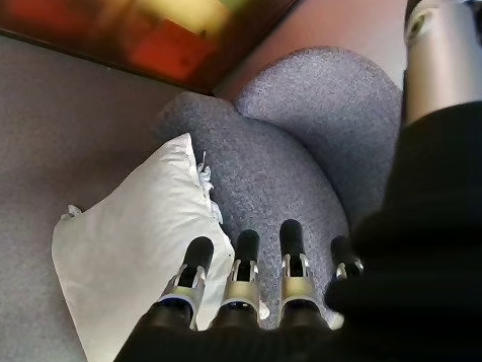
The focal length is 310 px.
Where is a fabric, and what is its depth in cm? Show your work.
Location: (116, 251)
Edge pixels: (62, 287), (219, 227)
Apparent span = sqrt((219 - 62)^2 + (287 - 227)^2) = 168 px
True span: about 34.3 cm
Depth = focal length * true span / apparent span = 310 * 34.3 / 168 = 63.3 cm
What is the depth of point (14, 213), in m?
0.703
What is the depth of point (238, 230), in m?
0.677
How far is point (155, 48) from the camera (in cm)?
129.3
